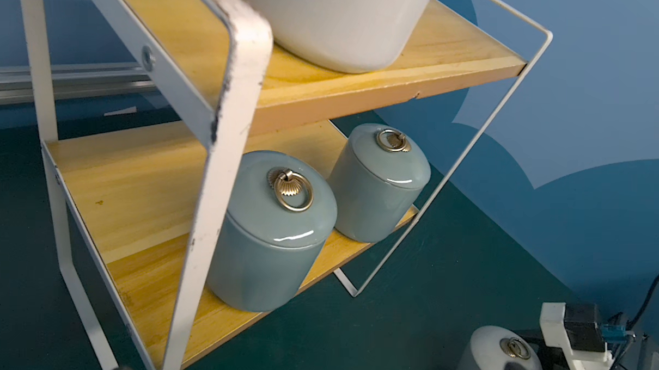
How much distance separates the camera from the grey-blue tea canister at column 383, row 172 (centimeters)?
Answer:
It's 27.7 cm away.
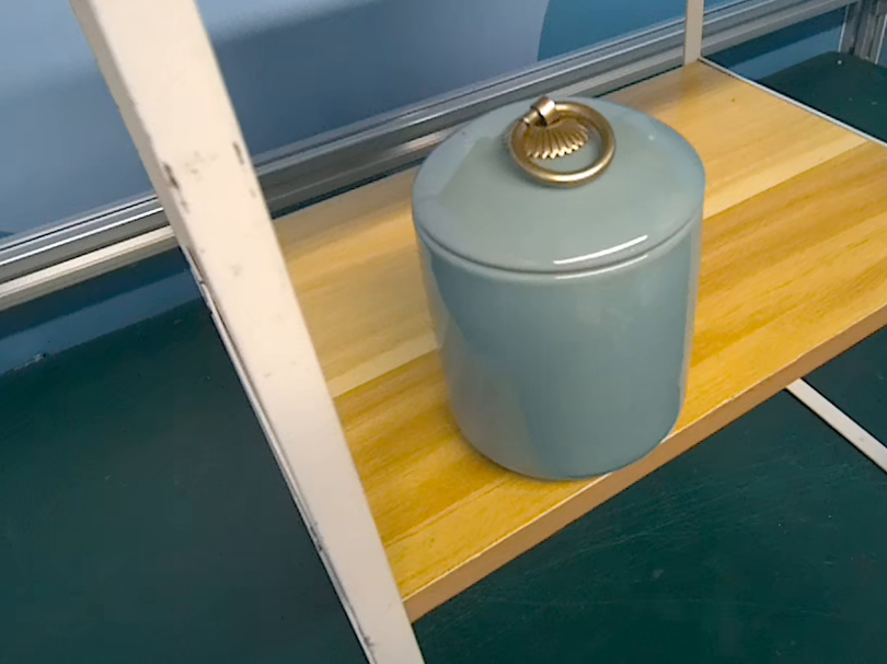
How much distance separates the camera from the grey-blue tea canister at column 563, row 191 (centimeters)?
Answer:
It's 16.5 cm away.
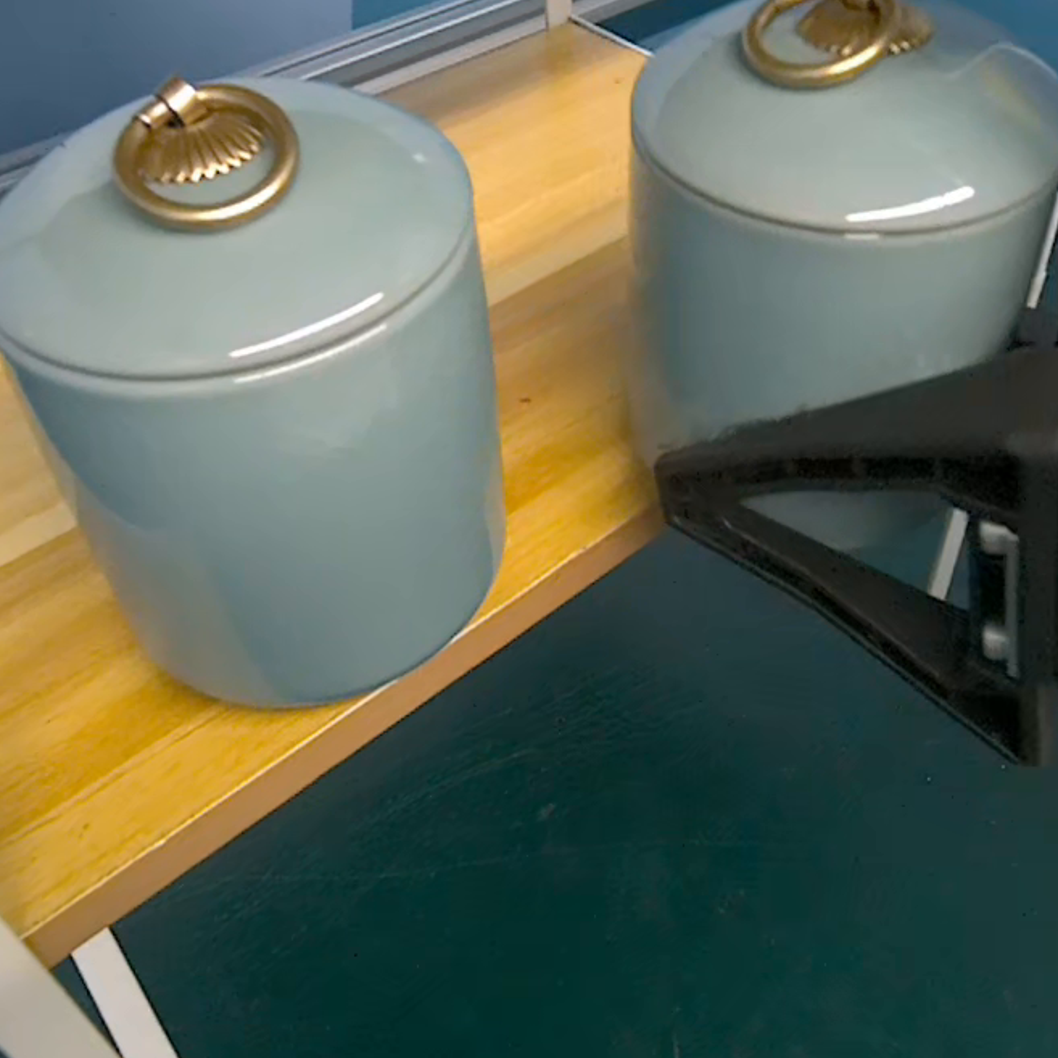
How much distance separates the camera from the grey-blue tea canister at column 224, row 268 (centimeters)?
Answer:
It's 14.2 cm away.
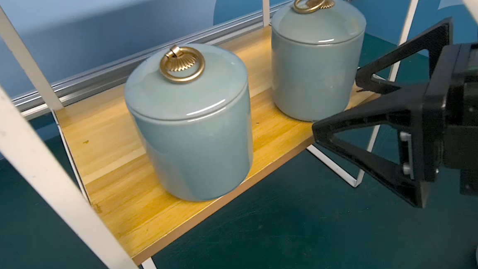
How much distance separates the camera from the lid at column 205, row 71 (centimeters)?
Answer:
It's 15.4 cm away.
